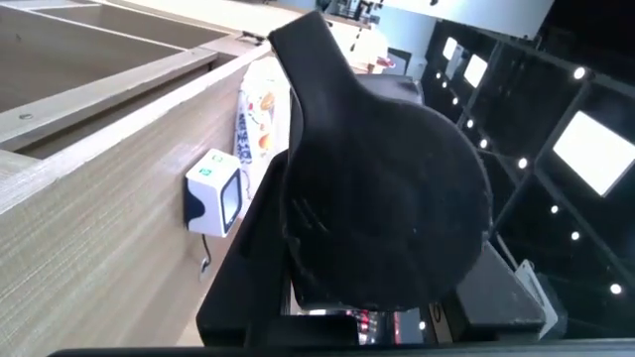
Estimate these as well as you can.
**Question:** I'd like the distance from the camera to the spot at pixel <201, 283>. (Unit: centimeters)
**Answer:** 75.2 centimeters

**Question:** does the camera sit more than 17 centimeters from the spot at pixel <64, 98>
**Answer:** Yes

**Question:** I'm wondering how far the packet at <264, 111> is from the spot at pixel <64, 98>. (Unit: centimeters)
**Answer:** 33.5 centimeters

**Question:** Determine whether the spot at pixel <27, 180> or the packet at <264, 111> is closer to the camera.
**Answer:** The spot at pixel <27, 180>

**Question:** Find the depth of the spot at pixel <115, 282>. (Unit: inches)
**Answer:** 14.8 inches

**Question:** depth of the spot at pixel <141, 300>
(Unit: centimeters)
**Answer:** 45.7 centimeters

